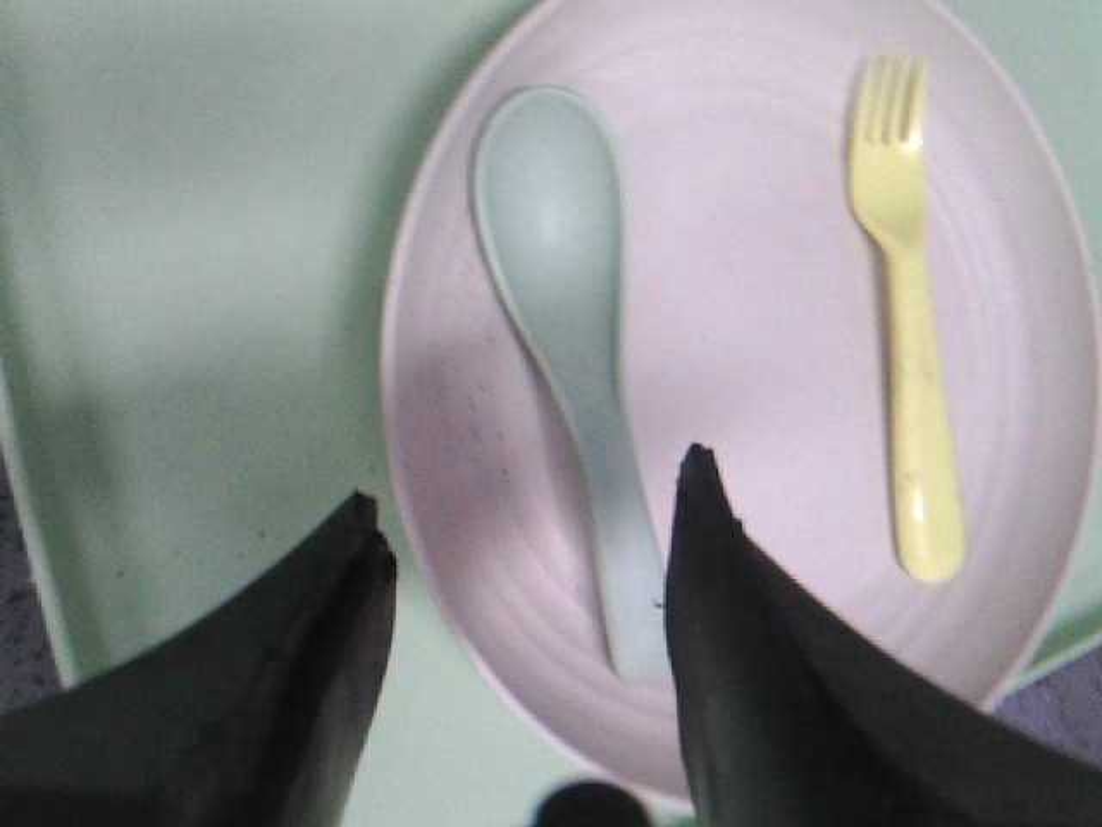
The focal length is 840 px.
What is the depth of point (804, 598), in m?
0.091
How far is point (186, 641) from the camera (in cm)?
8.0
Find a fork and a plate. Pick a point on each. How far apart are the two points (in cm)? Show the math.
Fork: at (885, 142), depth ~ 25.4 cm
Plate: at (751, 310), depth ~ 23.8 cm
Gap across the image ~ 6.8 cm
Depth gap = 25.4 - 23.8 = 1.6 cm
Straight-line distance = sqrt(gap across the image**2 + depth gap**2) = sqrt(6.8**2 + 1.6**2) = 7.0 cm
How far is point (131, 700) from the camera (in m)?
0.070
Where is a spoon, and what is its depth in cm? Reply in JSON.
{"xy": [548, 219], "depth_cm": 21.0}
